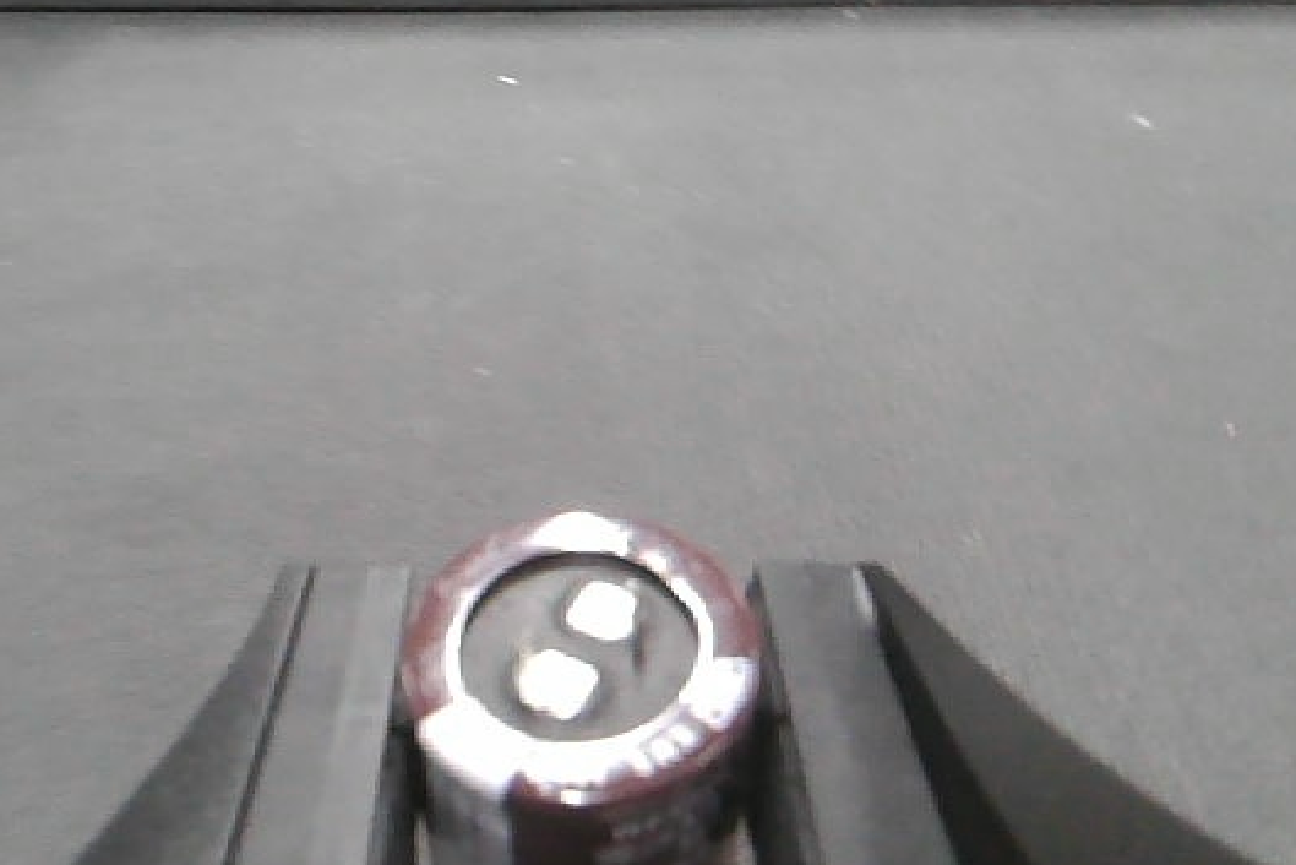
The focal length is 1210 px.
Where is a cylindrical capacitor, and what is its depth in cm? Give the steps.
Position in the image: (584, 655)
Edges: (417, 731), (745, 731)
Span in pixels = 745 − 417 = 328 px
Real span ≈ 2.5 cm
Depth = focal length × real span / span in pixels = 1210 × 2.5 / 328 = 9.2 cm
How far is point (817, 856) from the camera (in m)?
0.078
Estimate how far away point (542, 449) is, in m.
0.379
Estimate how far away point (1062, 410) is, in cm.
39.5
